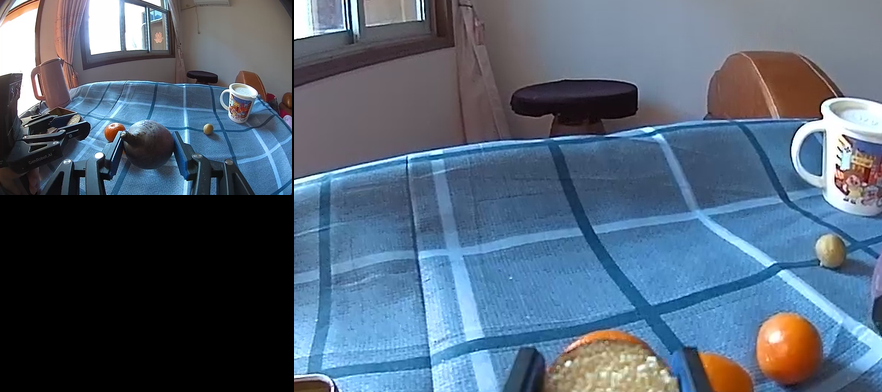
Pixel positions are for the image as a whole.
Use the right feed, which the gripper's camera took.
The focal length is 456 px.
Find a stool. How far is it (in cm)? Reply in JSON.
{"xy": [576, 101], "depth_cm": 195.2}
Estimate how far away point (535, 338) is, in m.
0.252
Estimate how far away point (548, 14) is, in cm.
226.2
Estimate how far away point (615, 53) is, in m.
2.331
